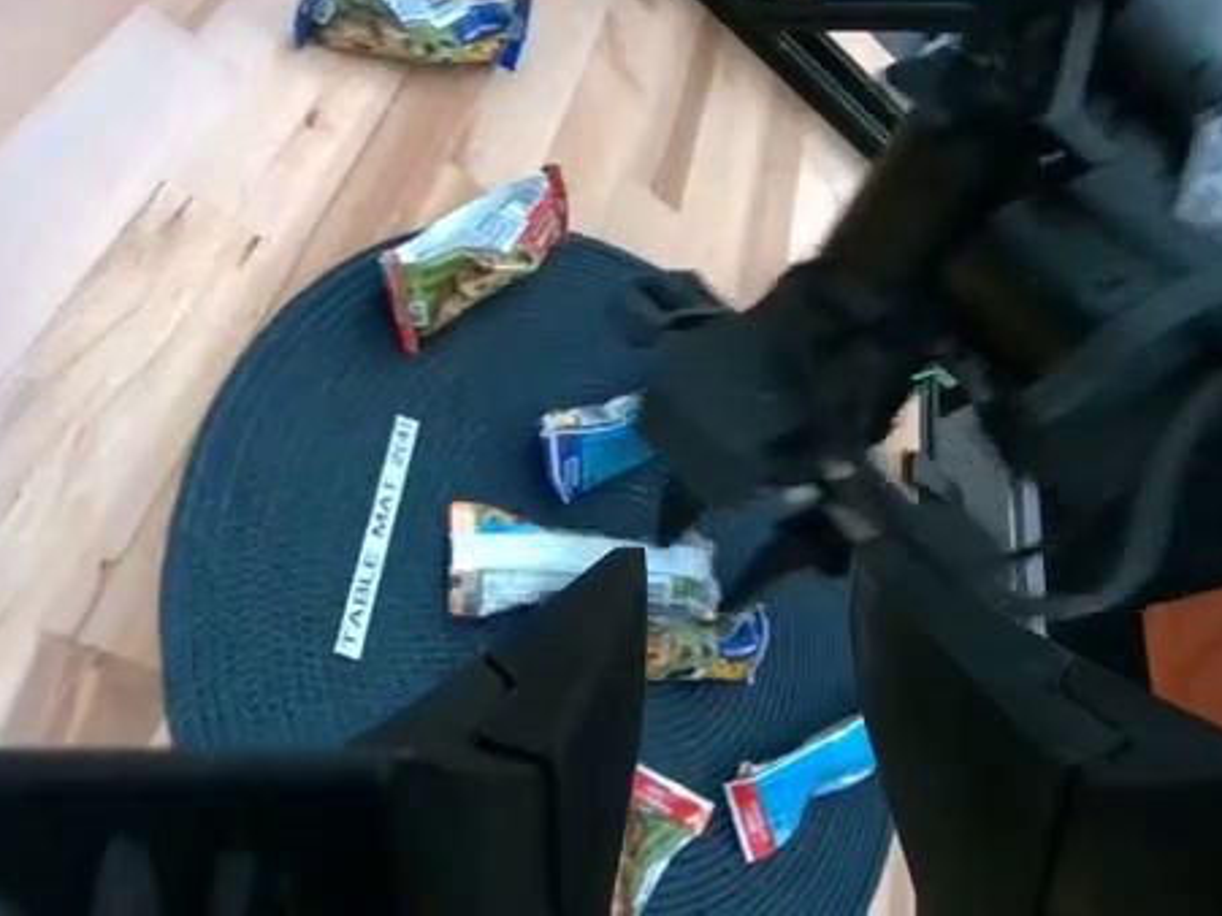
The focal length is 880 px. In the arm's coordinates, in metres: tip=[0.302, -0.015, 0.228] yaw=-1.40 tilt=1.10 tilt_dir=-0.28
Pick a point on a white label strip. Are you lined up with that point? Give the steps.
White label strip: at (383, 513)
Spot straight below the gripper: (205, 831)
Offset right in the image ≈ 0.032 m
Offset up in the image ≈ 0.114 m
Image right, in the arm's axes = (cos(yaw), sin(yaw)) = (cos(-1.40), sin(-1.40)) = (0.170, -0.985)
Image up, in the arm's axes = (-sin(yaw), cos(yaw)) = (0.985, 0.170)
Move = offset right × image right + offset up × image up = 0.032 × (0.170, -0.985) + 0.114 × (0.985, 0.170) = (0.118, -0.012) m
New position = tip + move = (0.302, -0.015) + (0.118, -0.012) = (0.420, -0.027) m
Distance to move = √(0.118² + (-0.012)²) = 0.119 m
Lined up (within 0.02 m)? 0.119 ≥ 0.02, so no
